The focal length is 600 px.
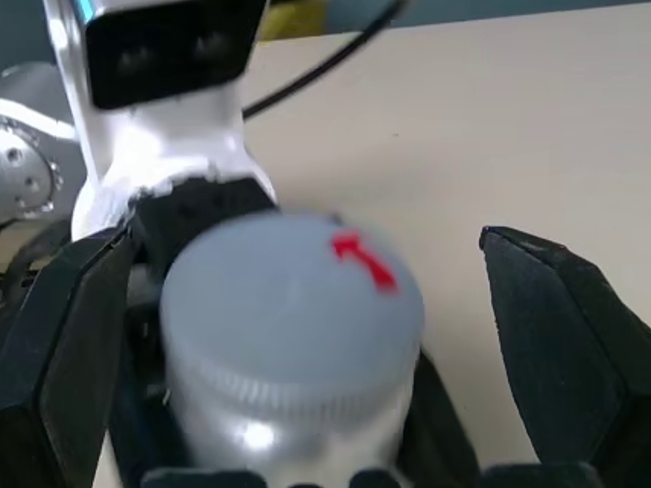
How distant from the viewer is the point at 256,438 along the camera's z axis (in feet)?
0.368

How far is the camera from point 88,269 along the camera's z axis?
3.92 inches

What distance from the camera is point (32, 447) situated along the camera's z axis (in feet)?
0.251

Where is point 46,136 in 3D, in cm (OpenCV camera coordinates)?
(-10.6, -4.1, 21.6)

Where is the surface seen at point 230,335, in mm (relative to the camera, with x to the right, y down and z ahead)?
(-18, 17, 114)

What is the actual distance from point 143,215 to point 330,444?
3.47 inches

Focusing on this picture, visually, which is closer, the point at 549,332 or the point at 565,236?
the point at 549,332

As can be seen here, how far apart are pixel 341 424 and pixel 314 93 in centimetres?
51.1

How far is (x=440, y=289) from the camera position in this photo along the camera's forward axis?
37.4 centimetres

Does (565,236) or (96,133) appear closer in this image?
(96,133)

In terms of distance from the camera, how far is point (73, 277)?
0.096 m

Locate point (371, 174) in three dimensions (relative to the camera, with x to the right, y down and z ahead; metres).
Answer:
(0.035, -0.055, 0.474)

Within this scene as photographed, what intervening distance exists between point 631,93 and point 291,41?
0.359 metres

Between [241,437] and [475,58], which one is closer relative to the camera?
[241,437]

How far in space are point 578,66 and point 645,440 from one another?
1.927 feet

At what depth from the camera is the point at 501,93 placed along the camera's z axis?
56.3 centimetres

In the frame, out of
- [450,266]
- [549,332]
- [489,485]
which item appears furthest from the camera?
[450,266]

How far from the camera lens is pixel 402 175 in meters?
0.469

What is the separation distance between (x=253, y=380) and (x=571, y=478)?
0.056 meters

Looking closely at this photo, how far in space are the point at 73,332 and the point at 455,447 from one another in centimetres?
9.2

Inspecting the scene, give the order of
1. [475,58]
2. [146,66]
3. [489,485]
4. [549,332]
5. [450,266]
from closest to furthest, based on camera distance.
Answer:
1. [489,485]
2. [549,332]
3. [146,66]
4. [450,266]
5. [475,58]

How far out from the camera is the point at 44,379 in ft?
0.252

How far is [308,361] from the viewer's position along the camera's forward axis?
0.110 meters
